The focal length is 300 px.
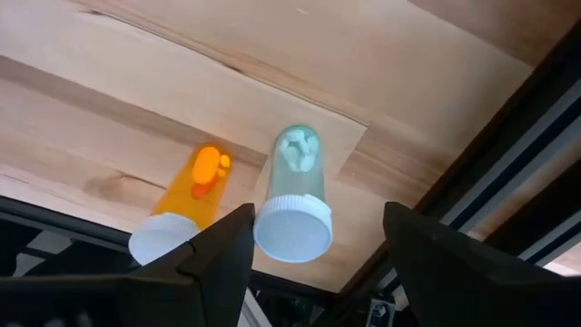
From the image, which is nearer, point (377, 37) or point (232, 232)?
point (232, 232)

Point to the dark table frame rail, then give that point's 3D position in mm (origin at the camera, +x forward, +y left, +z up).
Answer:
(508, 154), at (129, -94, 4)

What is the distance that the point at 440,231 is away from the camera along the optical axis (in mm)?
79

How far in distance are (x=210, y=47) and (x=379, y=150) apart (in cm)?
9.3

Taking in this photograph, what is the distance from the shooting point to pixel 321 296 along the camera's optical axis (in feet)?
0.734

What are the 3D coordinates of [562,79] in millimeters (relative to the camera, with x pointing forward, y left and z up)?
(119, -109, 34)

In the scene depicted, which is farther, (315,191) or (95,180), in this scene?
(95,180)

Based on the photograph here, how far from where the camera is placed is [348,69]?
0.420ft

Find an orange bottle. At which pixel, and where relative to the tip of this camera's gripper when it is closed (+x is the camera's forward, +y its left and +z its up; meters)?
[186, 204], offset (0.006, 0.053, 0.002)

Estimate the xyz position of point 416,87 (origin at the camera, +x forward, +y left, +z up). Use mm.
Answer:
(131, -54, 34)

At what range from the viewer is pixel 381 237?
18.6cm

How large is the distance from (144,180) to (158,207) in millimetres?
65

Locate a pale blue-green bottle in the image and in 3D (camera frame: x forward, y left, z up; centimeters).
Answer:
(295, 194), at (9.8, 0.0, -1.0)

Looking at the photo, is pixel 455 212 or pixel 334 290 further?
pixel 334 290

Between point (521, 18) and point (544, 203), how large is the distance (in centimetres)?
10.2

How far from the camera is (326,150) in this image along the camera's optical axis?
0.151m

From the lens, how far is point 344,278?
212 millimetres

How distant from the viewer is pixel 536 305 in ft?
0.154

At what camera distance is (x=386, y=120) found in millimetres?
141

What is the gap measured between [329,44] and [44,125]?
0.486 ft
